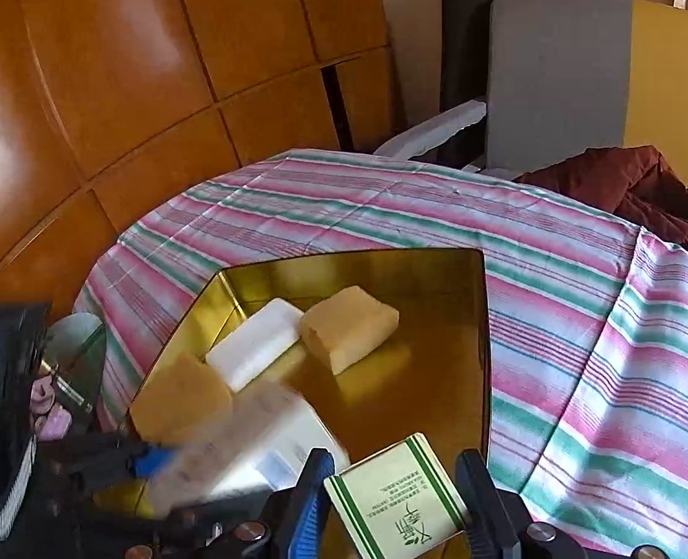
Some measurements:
Operator: Answer this for the image: the white block at pixel column 256, row 343 closer to the camera than the spot at pixel column 472, row 428?
Robot: no
Operator: Along the viewing direction, how far away is the flat white printed packet at pixel column 272, row 427? Tell me briefly.
Robot: Around 6 inches.
Operator: Give me the range from the camera to the spot at pixel column 642, row 539. Tell me briefly.
Robot: Depth: 5 inches.
Operator: From the camera's viewpoint, is the spot at pixel column 112, row 335 closer in than the spot at pixel column 604, row 500?
Robot: no
Operator: What's the 3D distance the white block at pixel column 256, row 343 to the flat white printed packet at pixel column 272, row 427? Tell me briefly.
Robot: Looks like 8 inches.
Operator: I wonder if the spot at pixel column 591, row 528 is further away from the camera than the spot at pixel column 469, row 156.
Robot: no
